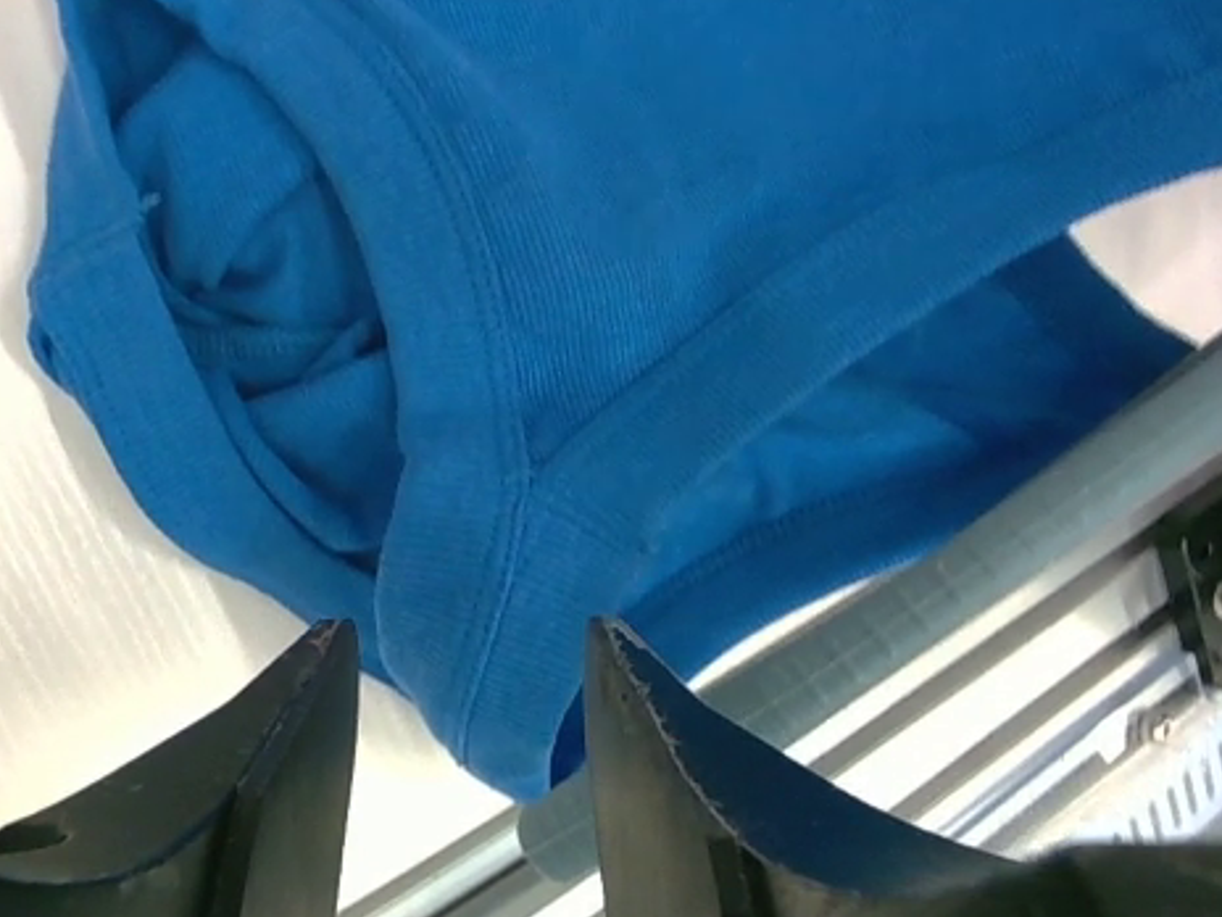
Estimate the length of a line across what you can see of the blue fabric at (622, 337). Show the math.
Physical size ≈ 25.8 cm
Edge pixels: (32, 337), (1168, 337)
Apparent size = 1168 - 32 = 1136 px
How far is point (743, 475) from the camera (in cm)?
23.8
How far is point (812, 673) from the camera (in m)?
0.15
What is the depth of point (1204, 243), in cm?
36.0
